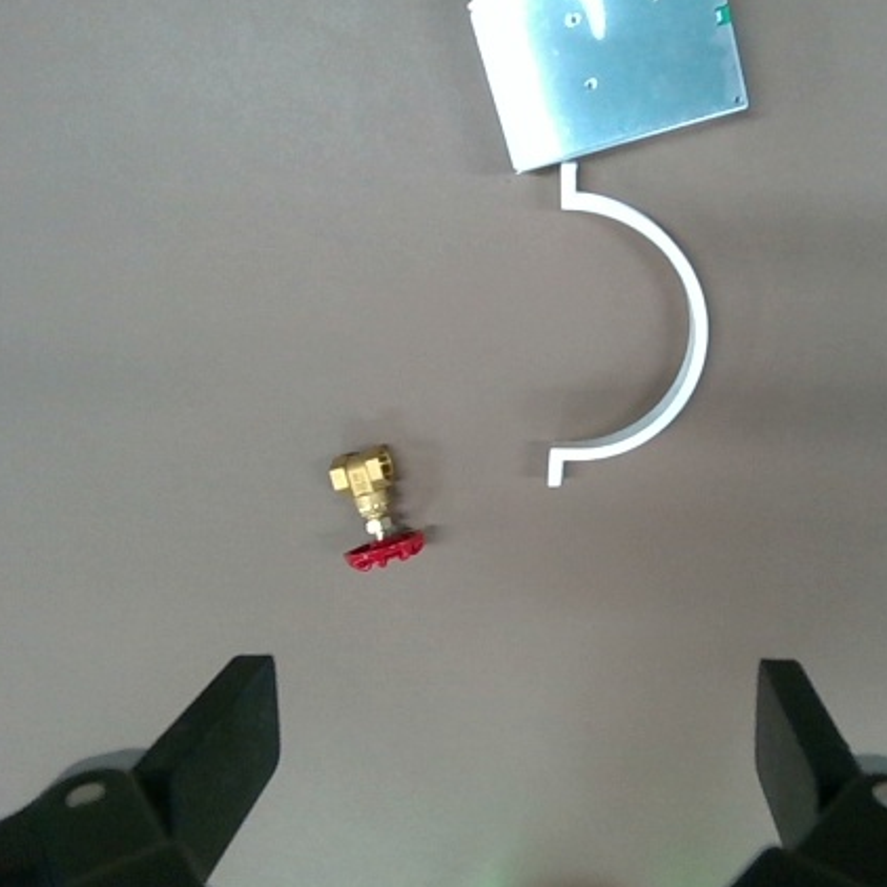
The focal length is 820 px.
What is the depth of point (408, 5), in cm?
45.8
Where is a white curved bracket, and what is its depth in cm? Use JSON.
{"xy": [698, 328], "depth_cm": 48.4}
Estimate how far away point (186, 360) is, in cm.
52.2
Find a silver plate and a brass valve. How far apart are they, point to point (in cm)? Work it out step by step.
Silver plate: pixel (608, 40), depth ~ 42.5 cm
Brass valve: pixel (375, 503), depth ~ 52.4 cm
Difference across the image ~ 29.3 cm
Depth difference = 52.4 - 42.5 = 9.9 cm
Distance = sqrt(difference across the image**2 + depth difference**2) = sqrt(29.3**2 + 9.9**2) = 30.9 cm
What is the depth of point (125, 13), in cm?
46.2
